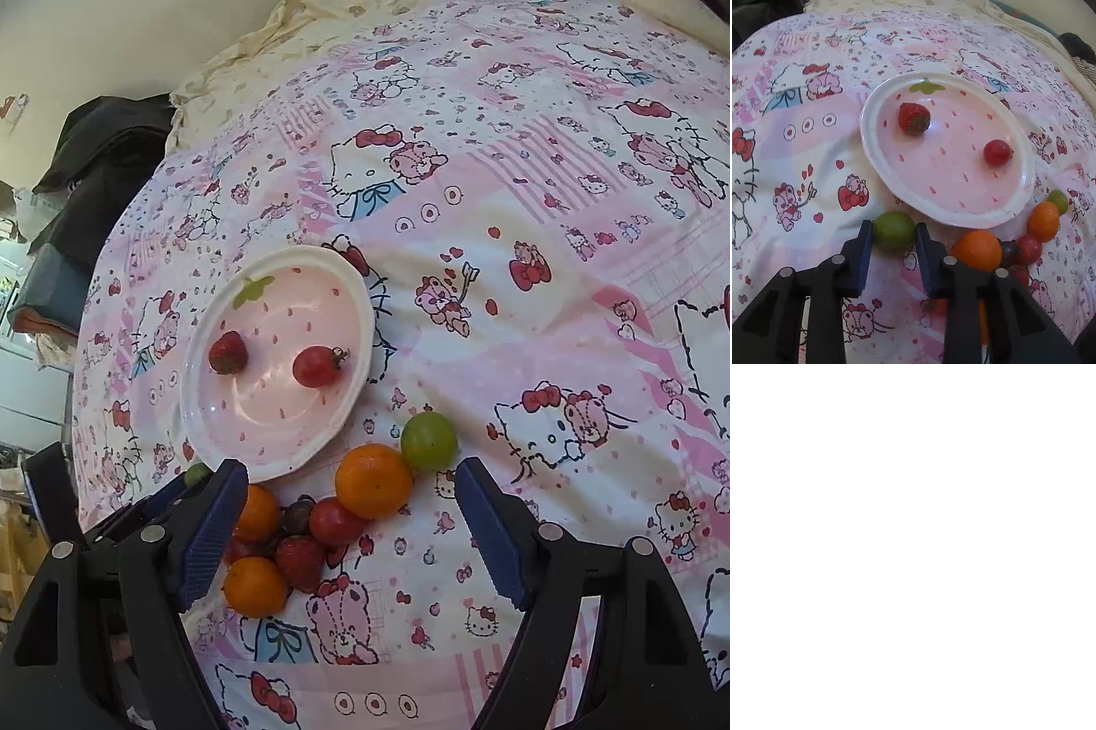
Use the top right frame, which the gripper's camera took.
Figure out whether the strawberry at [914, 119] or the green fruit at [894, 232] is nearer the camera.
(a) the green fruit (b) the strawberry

a

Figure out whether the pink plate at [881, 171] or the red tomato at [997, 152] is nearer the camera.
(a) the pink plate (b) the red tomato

a

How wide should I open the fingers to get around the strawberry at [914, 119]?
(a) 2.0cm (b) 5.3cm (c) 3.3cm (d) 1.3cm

c

